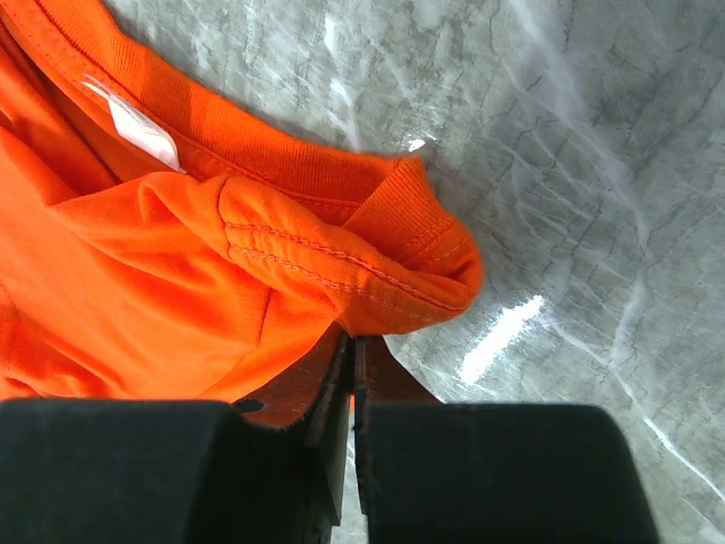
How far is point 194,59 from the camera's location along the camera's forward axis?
0.445 ft

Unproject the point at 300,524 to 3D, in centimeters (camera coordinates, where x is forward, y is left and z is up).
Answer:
(6.2, 1.0, -3.6)

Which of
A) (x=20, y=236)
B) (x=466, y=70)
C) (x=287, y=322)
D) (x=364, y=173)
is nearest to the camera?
(x=466, y=70)

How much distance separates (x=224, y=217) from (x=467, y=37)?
81mm

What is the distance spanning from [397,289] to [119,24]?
122 millimetres

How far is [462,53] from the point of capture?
0.107 m

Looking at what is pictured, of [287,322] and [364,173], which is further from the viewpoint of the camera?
[287,322]

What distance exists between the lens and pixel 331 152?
0.431 feet

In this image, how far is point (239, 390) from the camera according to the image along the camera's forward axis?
187 mm

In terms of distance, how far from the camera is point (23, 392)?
0.240m

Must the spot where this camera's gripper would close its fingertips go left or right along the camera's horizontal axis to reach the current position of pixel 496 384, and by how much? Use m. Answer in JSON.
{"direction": "right", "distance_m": 0.048}

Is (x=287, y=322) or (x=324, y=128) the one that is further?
(x=287, y=322)

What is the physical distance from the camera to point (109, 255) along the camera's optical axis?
16.7 centimetres

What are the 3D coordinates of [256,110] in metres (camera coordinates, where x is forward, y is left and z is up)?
(0.136, 0.035, 0.049)

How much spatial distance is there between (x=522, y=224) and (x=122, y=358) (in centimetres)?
19.0

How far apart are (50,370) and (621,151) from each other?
0.883 feet

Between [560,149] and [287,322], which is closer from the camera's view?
[560,149]

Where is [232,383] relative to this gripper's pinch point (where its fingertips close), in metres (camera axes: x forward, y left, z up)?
(0.039, 0.054, -0.030)

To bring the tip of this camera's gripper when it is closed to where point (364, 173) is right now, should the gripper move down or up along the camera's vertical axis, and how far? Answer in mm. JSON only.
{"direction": "up", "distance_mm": 46}

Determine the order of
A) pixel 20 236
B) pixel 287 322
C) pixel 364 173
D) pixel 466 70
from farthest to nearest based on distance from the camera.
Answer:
pixel 20 236
pixel 287 322
pixel 364 173
pixel 466 70

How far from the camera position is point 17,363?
22.8 centimetres

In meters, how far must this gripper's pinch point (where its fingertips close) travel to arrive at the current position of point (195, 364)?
0.082

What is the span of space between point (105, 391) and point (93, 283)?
0.075 meters

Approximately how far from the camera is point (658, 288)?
115 millimetres

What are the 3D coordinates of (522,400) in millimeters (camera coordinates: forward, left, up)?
(150, -51, -44)

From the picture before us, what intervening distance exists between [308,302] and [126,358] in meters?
0.121

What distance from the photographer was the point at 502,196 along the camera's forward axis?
0.120 meters
